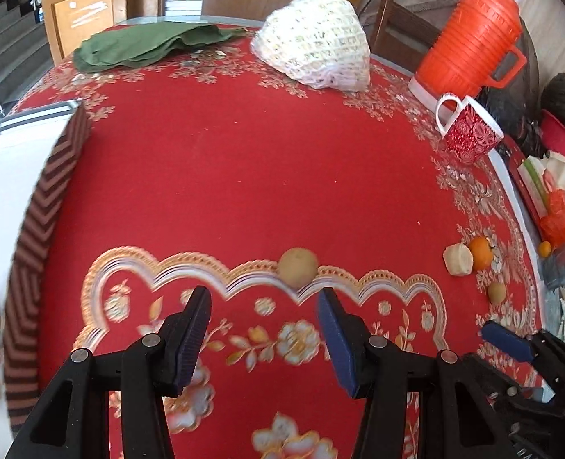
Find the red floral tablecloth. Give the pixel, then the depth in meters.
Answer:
(257, 162), 0.200 meters

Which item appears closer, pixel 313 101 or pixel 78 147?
pixel 78 147

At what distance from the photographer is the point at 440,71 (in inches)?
12.61

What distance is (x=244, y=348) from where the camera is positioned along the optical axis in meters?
0.134

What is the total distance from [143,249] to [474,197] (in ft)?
1.289

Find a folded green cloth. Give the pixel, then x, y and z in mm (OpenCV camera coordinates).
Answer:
(144, 44), at (-177, -249, 230)

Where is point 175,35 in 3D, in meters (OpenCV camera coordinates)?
(-0.128, -0.245, 0.226)

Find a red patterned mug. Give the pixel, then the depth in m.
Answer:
(468, 131), 0.270 m

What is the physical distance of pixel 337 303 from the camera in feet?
0.340

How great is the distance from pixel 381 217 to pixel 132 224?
196mm

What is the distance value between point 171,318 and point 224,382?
2.48 inches

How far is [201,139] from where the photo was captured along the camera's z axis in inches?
7.77

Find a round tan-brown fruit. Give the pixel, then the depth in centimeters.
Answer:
(298,268), 14.5 centimeters

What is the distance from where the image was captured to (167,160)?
179 millimetres

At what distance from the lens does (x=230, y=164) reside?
0.629ft

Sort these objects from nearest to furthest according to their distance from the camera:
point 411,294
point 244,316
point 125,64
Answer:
point 244,316
point 411,294
point 125,64

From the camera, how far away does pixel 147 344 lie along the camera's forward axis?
0.227 feet

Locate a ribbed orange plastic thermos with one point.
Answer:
(466, 35)

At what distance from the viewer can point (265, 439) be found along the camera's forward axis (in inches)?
4.31

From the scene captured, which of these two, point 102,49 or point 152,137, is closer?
point 152,137

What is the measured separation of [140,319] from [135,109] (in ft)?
0.649

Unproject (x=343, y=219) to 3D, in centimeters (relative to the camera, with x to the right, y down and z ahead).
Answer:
(4.8, -0.8, 19.5)
